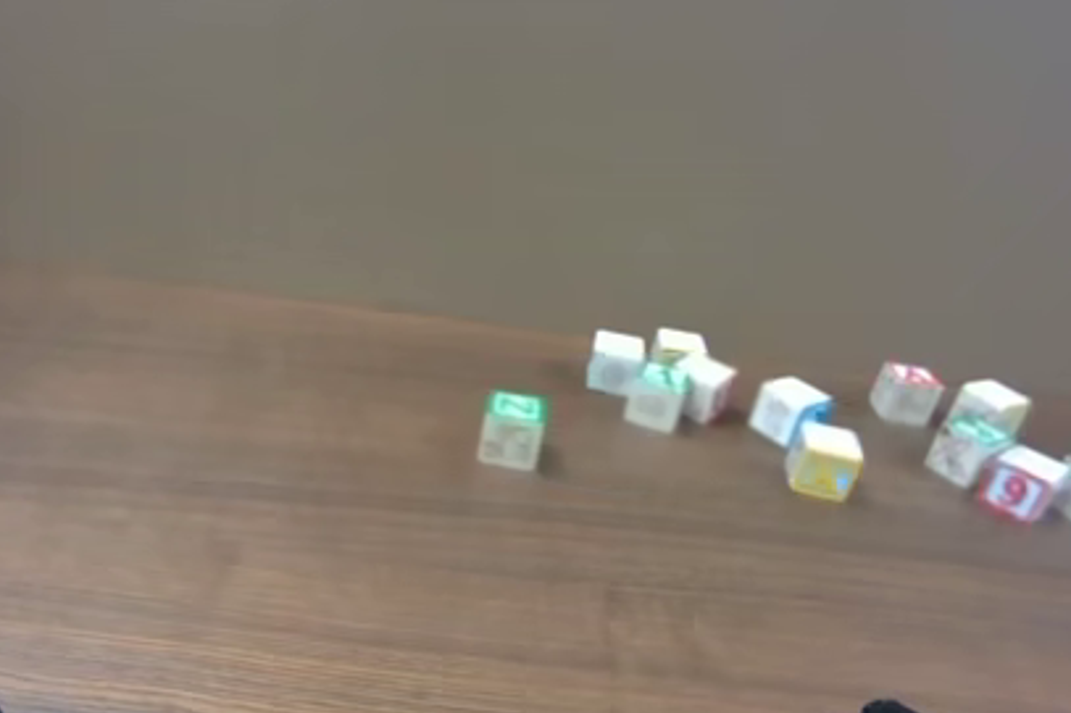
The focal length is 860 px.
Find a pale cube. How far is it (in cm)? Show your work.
Position in the image: (790, 403)
Edge pixels: (775, 440), (807, 382)
Span in the image = sqrt((807 - 775)^2 + (440 - 382)^2) = 66 px
True span ≈ 4.0 cm
Distance = focal length * true span / span in the image = 860 * 4.0 / 66 = 52.1 cm
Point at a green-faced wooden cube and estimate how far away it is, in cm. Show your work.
Position in the image: (517, 417)
Edge pixels: (506, 467), (520, 395)
Span in the image = sqrt((520 - 506)^2 + (467 - 395)^2) = 73 px
True span ≈ 3.9 cm
Distance = focal length * true span / span in the image = 860 * 3.9 / 73 = 45.9 cm
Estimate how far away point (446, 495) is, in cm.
42.4
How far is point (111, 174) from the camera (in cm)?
58.4
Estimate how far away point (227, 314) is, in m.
0.577
